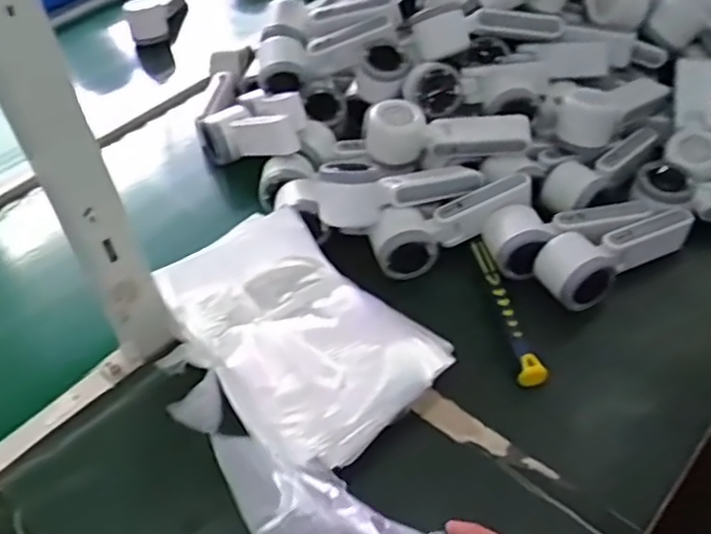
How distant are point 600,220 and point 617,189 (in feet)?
0.115

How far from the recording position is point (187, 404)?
58.8 centimetres

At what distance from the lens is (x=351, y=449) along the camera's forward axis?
527 millimetres

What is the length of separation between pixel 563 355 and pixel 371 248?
0.221 m

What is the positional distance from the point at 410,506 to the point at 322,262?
0.745ft

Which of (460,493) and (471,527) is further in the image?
(460,493)

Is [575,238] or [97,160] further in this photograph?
[575,238]

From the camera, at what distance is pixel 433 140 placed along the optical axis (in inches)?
28.32

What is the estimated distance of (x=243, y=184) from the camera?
85.0 centimetres

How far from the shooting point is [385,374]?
55.6cm

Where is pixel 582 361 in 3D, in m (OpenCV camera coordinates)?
(0.228, 0.095, 0.706)

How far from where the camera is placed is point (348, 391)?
0.535 metres

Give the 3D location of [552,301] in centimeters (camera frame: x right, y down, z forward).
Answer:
(18.3, 3.2, 65.4)

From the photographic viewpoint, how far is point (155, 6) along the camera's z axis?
1.078 meters

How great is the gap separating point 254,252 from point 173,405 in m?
0.151

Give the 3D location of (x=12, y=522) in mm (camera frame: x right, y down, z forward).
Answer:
(-260, 194, 532)

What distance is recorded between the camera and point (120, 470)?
551 millimetres

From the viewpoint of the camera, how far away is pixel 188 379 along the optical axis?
58.9 centimetres

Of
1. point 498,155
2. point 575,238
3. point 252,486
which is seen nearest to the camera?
point 252,486

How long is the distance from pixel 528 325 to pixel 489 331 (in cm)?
10.4

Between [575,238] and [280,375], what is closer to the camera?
[280,375]

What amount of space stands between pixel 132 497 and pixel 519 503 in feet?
0.982

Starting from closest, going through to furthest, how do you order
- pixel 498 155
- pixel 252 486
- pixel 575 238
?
pixel 252 486, pixel 575 238, pixel 498 155
